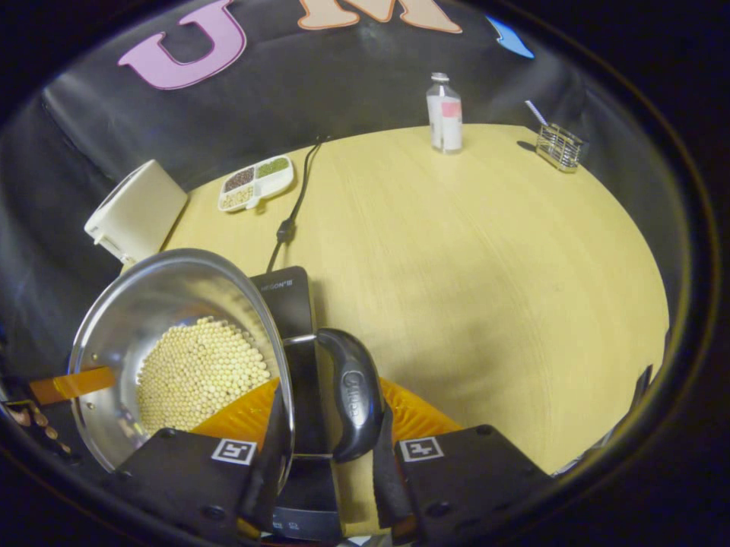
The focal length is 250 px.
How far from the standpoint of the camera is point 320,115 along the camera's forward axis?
0.440 meters

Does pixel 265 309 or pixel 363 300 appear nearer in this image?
pixel 265 309

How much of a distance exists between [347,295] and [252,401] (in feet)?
0.593

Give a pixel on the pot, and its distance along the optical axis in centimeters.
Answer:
[162, 292], 17.8 centimeters

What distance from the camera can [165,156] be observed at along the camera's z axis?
39.3 centimetres

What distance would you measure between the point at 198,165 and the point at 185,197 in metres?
0.109

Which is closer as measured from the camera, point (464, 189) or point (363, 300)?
point (363, 300)

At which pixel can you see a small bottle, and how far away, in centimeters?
(445,114), 32.2 centimeters

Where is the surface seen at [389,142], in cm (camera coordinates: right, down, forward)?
(6.6, -31.9, 46.3)

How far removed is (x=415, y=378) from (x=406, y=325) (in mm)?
61

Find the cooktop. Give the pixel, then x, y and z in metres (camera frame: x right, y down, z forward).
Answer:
(287, 292), at (-0.069, 0.020, 0.212)

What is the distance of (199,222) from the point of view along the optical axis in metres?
0.397

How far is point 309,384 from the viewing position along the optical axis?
16.1 cm

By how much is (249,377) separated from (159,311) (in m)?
0.132

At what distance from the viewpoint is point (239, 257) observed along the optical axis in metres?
0.322

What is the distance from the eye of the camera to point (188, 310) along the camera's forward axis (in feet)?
0.637

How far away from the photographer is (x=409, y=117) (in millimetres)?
475

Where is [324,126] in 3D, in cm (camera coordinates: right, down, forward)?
(-7.6, -38.6, 47.0)

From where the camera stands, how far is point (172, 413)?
0.139m

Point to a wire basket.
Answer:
(557, 144)

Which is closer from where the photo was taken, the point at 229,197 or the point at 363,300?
the point at 363,300
